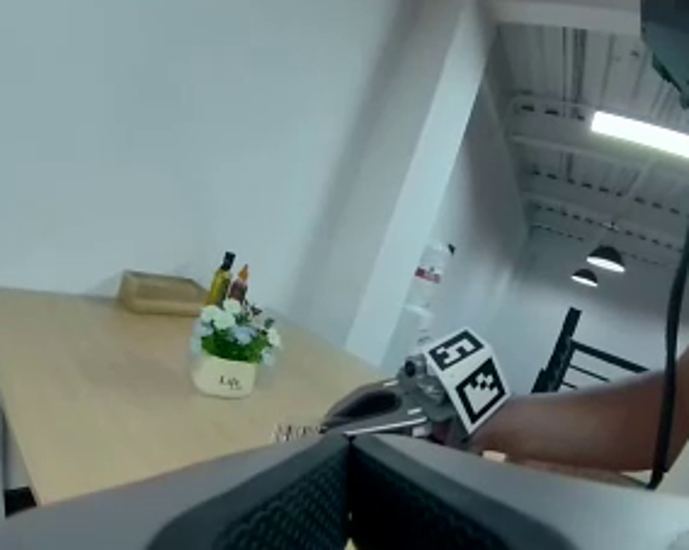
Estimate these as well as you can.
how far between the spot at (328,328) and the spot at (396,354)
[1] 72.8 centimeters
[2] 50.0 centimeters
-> [1] 72.8 centimeters
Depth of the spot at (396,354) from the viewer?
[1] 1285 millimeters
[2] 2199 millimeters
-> [2] 2199 millimeters
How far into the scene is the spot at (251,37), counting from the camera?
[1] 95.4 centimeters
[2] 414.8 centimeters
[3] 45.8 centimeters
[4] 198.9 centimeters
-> [1] 95.4 centimeters
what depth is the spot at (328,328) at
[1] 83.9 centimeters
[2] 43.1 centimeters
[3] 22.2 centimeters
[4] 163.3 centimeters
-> [4] 163.3 centimeters
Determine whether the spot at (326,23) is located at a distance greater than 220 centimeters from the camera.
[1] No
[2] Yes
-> [1] No
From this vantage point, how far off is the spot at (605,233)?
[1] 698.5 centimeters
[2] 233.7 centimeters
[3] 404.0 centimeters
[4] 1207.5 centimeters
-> [3] 404.0 centimeters
